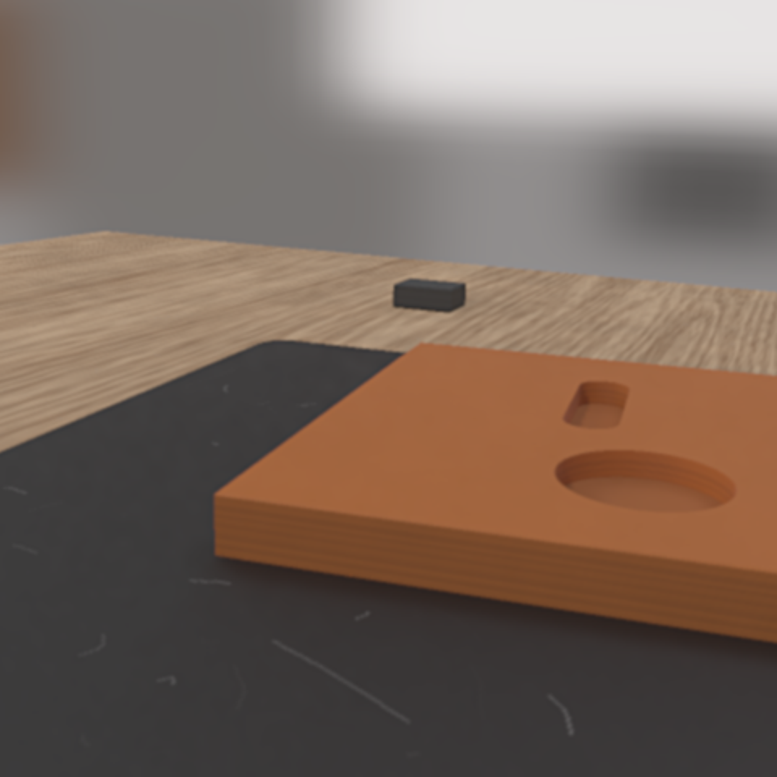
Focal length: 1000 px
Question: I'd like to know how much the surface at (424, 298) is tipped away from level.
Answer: 90°

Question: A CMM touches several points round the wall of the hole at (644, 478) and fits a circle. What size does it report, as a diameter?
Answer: 4 cm

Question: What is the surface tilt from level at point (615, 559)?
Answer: 89°

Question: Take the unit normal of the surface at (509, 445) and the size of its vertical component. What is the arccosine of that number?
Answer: 0°

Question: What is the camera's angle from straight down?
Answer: 75°

